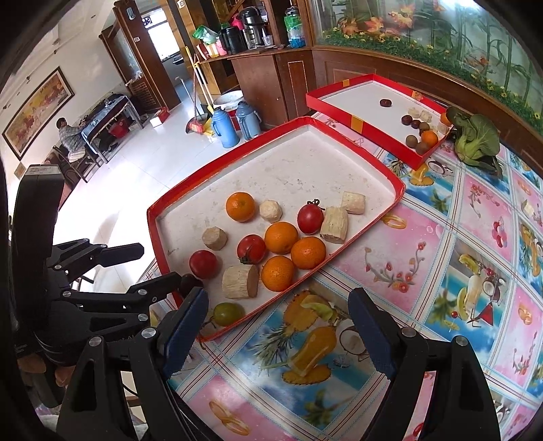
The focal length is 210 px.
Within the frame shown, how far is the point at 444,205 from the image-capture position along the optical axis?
22.6cm

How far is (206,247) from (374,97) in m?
0.476

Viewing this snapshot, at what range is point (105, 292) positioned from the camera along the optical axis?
3.853ft

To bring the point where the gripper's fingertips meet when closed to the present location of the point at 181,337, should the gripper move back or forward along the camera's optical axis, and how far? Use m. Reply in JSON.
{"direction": "back", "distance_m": 0.055}

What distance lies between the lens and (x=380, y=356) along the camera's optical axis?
2.63 inches

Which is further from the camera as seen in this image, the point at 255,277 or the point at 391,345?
the point at 255,277

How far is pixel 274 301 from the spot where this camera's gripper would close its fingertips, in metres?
0.092

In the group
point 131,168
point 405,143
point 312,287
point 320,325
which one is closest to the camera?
point 320,325

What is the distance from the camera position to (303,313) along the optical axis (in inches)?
8.01

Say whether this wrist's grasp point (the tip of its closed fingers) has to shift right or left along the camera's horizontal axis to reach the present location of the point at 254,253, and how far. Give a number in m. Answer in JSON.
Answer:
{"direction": "left", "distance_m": 0.025}

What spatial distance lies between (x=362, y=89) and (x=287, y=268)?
1.592ft

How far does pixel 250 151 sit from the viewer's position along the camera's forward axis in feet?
0.991

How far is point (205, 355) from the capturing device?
0.634ft

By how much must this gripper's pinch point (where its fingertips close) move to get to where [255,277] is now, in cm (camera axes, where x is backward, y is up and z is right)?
(-8.1, -0.9, -2.4)

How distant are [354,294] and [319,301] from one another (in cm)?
11.2

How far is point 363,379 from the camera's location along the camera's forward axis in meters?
0.155

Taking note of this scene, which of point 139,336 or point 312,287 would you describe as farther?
point 312,287

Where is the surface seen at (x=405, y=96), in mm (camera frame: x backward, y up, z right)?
(-369, 348, 325)

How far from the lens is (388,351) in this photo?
62 mm

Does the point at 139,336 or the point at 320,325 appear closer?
the point at 139,336

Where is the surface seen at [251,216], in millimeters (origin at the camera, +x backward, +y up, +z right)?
(-252, 21, -30)

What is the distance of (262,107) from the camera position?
1430mm

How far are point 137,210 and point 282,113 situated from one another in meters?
1.446

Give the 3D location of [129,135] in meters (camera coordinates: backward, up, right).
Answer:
(-2.703, 1.729, -2.608)

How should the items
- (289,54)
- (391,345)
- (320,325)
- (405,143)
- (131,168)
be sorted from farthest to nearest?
1. (131,168)
2. (289,54)
3. (405,143)
4. (320,325)
5. (391,345)

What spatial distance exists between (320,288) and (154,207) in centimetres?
24.7

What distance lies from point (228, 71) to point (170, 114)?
1.614m
